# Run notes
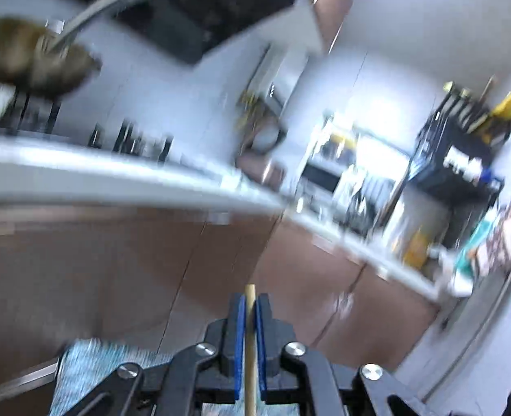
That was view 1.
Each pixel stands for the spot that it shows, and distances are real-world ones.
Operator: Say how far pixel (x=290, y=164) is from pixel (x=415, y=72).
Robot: Approx. 1.2 metres
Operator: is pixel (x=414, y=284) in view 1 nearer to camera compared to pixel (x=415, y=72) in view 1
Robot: Yes
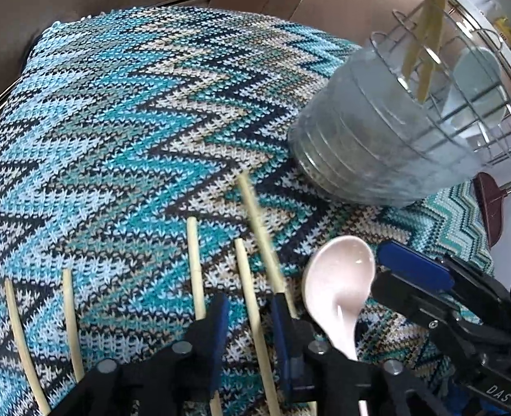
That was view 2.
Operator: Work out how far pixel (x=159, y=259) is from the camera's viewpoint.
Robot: Approx. 0.1 metres
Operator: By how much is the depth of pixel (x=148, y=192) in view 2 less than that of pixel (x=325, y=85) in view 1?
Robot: 1.5 metres
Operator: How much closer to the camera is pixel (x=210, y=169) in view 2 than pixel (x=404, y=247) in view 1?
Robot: 1.2 metres
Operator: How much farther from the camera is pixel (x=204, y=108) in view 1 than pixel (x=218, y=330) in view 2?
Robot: 1.1 metres
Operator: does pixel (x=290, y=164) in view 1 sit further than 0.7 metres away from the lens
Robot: Yes
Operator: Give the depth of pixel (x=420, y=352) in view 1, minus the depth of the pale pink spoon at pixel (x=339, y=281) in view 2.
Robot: 0.7 metres
